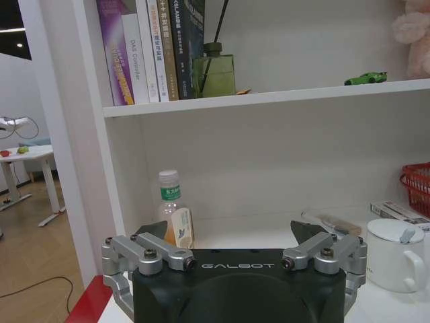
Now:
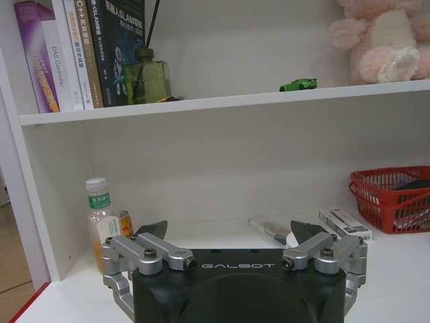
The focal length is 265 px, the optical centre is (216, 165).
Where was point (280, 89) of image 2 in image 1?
[345, 83]
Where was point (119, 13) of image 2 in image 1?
[190, 8]
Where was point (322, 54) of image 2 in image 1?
[378, 48]
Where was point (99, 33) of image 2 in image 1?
[178, 26]
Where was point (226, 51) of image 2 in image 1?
[284, 46]
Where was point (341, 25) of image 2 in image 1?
[408, 19]
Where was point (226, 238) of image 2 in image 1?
[284, 230]
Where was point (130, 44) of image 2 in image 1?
[196, 38]
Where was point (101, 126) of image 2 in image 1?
[156, 121]
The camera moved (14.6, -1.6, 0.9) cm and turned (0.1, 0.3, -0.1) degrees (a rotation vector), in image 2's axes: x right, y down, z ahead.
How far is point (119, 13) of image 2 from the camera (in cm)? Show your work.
Match in image 1: (190, 8)
Lens distortion: small
With the camera's turn undone = (190, 8) rotated by (-0.1, -0.3, 0.1) degrees = (189, 8)
Disparity in x = 189 - 119 = 70 px
Pixels from centre = 189 - 216 = -27 px
Depth = (focal length × move right - pixels from centre × move ahead) / disparity = (265 × 14.6 - (-27) × 0.9) / 70 = (3869 - (-24.3)) / 70 = 3893.3 / 70 = 55.6 cm
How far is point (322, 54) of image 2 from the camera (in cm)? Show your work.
Match in image 1: (378, 48)
Lens distortion: small
With the camera's turn undone = (378, 48) rotated by (-0.1, -0.3, 0.1) degrees = (376, 49)
Disparity in x = 376 - 322 = 54 px
Pixels from centre = 376 - 216 = 160 px
Depth = (focal length × move right - pixels from centre × move ahead) / disparity = (265 × 14.6 - 160 × 0.9) / 54 = (3869 - 144) / 54 = 3725 / 54 = 69.0 cm
